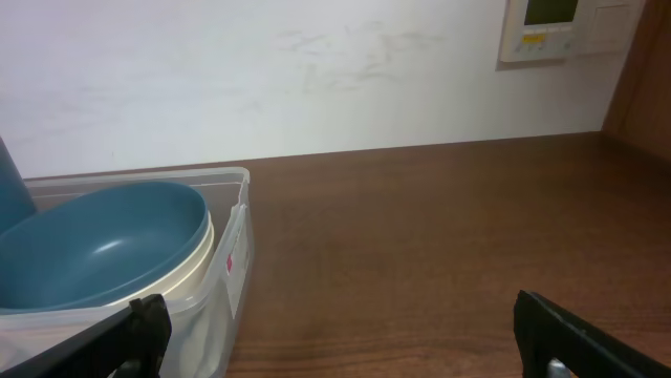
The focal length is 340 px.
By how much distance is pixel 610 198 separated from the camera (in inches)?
17.64

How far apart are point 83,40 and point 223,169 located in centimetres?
37.7

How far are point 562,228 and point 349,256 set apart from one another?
0.841 feet

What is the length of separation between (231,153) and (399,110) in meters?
0.316

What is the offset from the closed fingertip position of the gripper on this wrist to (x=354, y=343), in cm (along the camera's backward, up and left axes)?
(-18.5, -9.4, -1.9)

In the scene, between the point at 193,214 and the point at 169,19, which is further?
the point at 169,19

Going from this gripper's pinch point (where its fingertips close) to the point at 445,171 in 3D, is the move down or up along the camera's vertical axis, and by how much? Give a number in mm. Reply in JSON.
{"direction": "up", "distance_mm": 61}

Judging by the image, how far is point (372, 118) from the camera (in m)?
0.611

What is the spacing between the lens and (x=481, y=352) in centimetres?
26.8

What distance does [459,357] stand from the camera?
0.867 feet

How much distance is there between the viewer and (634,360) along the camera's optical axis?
0.061 m

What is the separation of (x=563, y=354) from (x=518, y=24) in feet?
1.996

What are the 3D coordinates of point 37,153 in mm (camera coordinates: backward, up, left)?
(-592, 60, 519)

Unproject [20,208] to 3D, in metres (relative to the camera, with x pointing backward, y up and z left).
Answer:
(-0.309, -0.019, 0.287)

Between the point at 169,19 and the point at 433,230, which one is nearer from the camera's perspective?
the point at 433,230

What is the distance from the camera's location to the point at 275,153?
2.064 feet

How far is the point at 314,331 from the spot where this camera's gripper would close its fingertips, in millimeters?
218

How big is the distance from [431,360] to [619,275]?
220mm

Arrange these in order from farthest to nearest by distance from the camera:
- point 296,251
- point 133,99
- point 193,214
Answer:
point 133,99 → point 296,251 → point 193,214

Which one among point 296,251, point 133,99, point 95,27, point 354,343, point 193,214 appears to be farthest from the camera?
point 133,99

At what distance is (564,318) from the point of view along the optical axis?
0.248 feet

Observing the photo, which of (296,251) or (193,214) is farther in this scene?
(296,251)

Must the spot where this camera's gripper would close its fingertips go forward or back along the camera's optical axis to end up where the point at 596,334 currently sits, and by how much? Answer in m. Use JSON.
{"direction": "back", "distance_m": 0.025}

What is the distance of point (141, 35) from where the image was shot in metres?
0.519

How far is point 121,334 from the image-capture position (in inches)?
2.94

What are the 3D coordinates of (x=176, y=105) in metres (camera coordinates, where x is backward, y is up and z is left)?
(-0.574, 0.139, 0.264)

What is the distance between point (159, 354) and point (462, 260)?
327 millimetres
